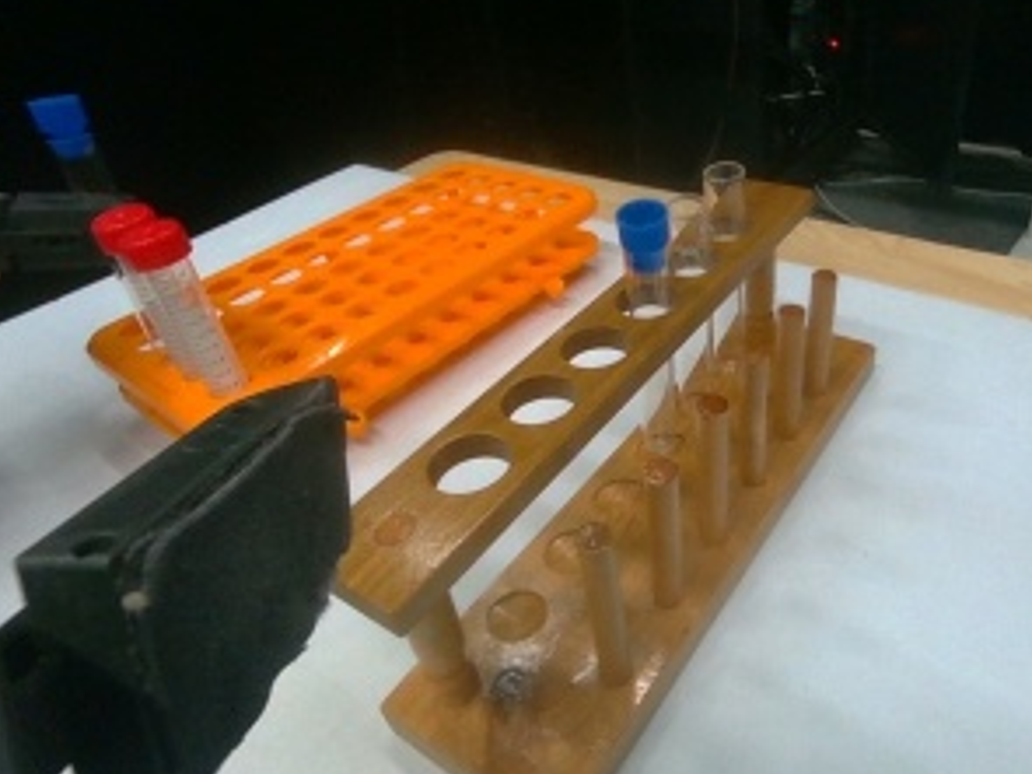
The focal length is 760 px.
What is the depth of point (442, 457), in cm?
20.9
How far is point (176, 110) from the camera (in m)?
1.04
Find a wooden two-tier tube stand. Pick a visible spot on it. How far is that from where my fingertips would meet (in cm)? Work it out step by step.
Where the fingertips would meet: at (688, 411), depth ≈ 11.2 cm
Wooden two-tier tube stand: at (533, 691), depth ≈ 22.3 cm
Forward = object depth − fingertip depth = 22.3 − 11.2 = 11.1 cm
Right of the fingertips ≈ -3.7 cm
Down from the fingertips ≈ 8.9 cm
Total distance = √(forward² + right² + down²) = √(11.1² + (-3.7)² + 8.9²) = 14.7 cm
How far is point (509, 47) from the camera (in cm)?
163.0
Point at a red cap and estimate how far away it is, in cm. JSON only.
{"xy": [152, 243], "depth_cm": 26.0}
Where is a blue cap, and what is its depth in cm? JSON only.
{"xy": [641, 218], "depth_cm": 23.6}
